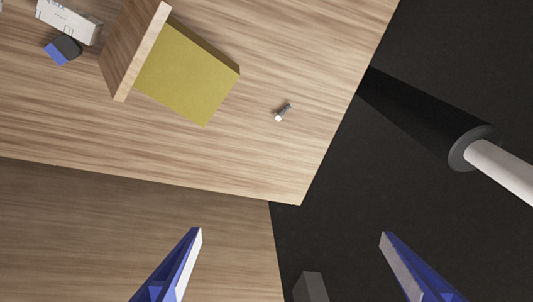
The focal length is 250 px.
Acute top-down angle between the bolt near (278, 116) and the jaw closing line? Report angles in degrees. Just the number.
45
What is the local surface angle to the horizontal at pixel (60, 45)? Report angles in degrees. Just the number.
1
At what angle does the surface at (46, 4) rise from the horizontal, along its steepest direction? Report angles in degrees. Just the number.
0
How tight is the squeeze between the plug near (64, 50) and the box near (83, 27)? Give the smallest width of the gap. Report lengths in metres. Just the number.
0.006
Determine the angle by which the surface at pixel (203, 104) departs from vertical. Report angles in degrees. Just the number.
90
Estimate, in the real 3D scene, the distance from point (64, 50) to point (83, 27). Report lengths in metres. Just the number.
0.044
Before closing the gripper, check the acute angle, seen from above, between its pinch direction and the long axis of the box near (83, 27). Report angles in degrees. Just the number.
33
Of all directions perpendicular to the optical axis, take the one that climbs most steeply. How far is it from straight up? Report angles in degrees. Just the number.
59
